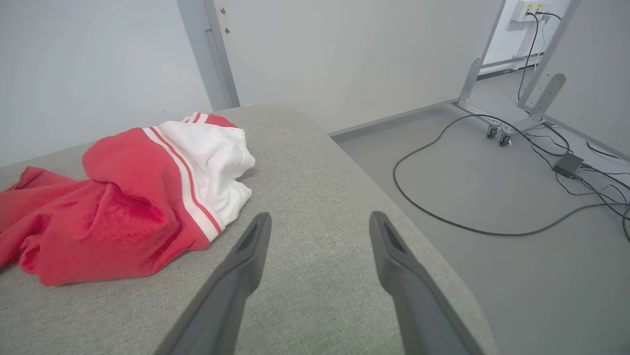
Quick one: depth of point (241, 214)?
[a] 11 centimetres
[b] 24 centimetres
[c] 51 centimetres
b
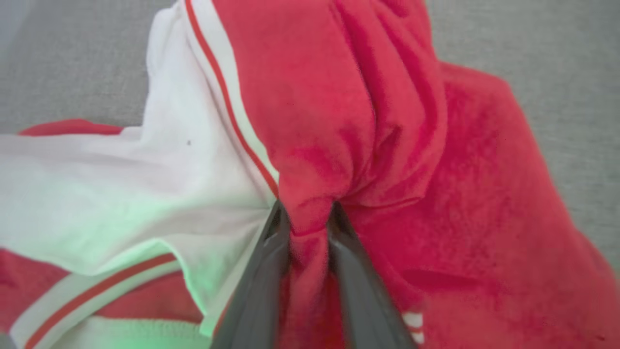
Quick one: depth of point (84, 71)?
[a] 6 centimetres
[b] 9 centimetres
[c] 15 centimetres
c
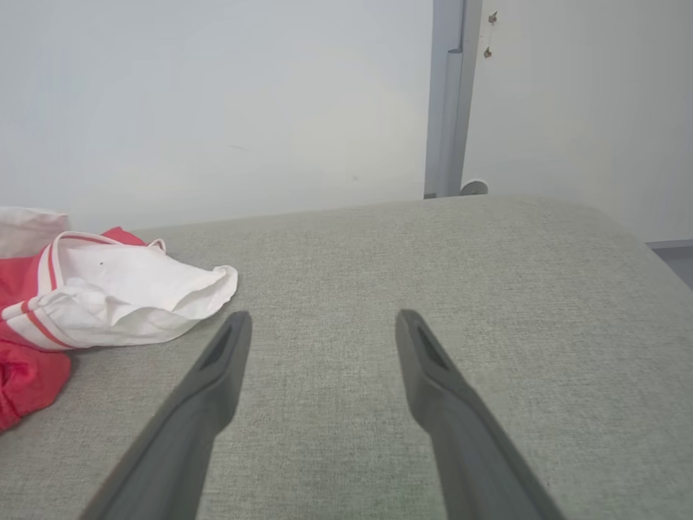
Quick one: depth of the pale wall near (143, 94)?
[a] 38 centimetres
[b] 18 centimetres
a
